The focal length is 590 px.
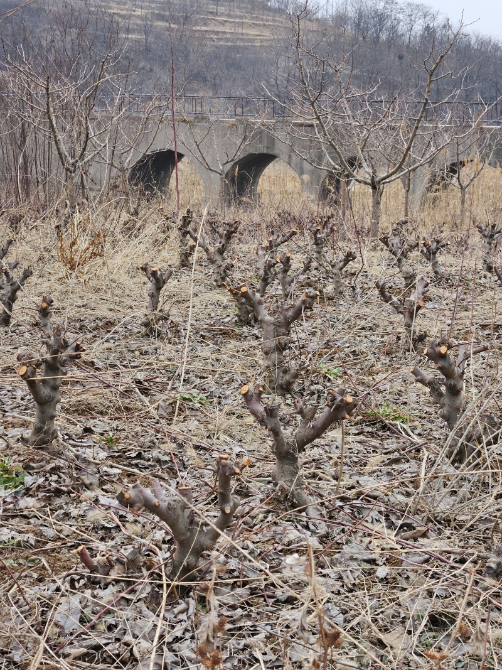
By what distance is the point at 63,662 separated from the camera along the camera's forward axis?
5.49 feet

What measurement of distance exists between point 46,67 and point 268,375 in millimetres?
5269

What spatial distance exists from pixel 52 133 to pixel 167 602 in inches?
267

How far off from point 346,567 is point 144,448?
131cm

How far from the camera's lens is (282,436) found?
254cm

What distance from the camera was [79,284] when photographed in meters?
6.23

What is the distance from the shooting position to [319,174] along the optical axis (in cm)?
2173

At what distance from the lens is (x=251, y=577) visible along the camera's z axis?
2.07 meters

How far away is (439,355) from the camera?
8.61ft

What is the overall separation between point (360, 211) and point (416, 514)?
10.5 m

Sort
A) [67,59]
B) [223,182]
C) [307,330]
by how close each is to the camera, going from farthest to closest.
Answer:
[223,182], [67,59], [307,330]

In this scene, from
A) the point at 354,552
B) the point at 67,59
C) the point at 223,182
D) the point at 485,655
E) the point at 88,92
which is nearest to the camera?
the point at 485,655

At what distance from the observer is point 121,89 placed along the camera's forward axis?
9.06m

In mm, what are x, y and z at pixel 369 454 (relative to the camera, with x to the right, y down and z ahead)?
(647, 649, 3197)

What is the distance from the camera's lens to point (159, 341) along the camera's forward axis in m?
4.87

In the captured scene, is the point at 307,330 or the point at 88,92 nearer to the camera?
the point at 307,330

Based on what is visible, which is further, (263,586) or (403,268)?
(403,268)

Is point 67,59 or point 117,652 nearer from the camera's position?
point 117,652

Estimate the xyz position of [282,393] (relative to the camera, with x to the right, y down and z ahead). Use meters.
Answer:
(0.21, 0.40, 4.04)

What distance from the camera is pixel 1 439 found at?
9.83 ft

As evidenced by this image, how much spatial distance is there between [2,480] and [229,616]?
127 cm

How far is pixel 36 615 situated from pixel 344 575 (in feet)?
3.47

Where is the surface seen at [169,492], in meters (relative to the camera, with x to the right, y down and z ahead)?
(-0.36, 0.70, 2.59)
